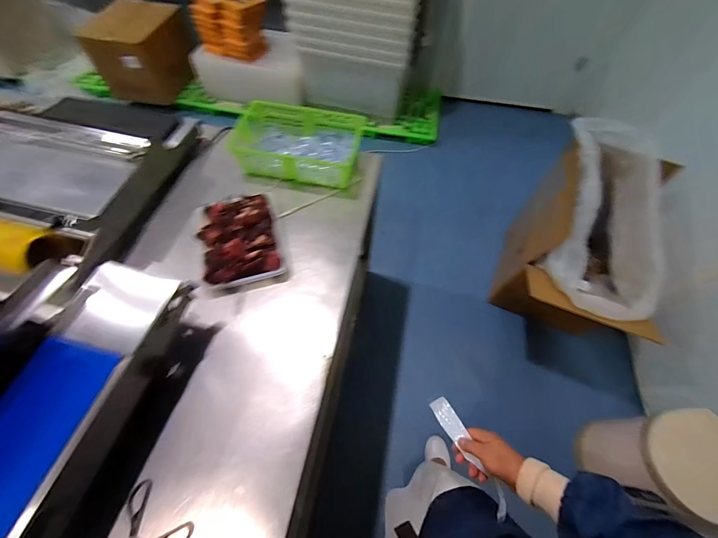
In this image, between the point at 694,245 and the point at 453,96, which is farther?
the point at 453,96

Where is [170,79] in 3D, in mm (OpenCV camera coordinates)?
(-1137, -1143, 1864)

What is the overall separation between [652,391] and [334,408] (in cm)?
118.0

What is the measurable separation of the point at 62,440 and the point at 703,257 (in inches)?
75.26

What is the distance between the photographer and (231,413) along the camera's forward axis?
595 mm

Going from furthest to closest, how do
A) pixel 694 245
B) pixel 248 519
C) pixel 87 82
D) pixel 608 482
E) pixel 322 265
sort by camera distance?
1. pixel 87 82
2. pixel 694 245
3. pixel 322 265
4. pixel 248 519
5. pixel 608 482

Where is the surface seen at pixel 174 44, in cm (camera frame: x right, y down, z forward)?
(-104.2, -126.4, 174.1)

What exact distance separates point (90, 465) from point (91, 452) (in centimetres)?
2.5

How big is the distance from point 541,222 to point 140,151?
4.168 feet

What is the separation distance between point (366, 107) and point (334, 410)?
164.1cm

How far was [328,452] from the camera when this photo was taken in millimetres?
1062

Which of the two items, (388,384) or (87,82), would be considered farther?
(87,82)

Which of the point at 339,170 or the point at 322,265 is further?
the point at 339,170

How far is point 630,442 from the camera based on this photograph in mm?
1033

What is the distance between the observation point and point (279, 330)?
68.6 centimetres

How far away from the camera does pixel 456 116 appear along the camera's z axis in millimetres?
2222

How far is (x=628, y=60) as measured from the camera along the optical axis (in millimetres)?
1638

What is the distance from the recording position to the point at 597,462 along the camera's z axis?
1.073 metres

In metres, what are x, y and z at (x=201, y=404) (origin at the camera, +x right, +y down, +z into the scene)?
(-0.304, 0.261, 0.596)

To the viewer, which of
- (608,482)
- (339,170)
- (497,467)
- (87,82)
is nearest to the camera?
(608,482)

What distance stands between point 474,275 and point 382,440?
0.760 meters

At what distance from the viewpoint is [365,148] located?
1.923 metres

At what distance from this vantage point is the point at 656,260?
0.934 m
